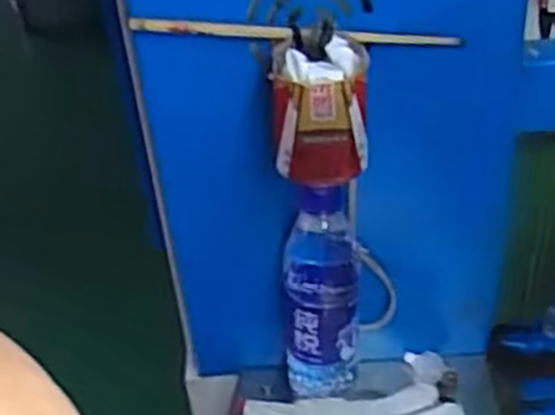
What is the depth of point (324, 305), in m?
0.716
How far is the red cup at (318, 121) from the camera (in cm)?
61.8
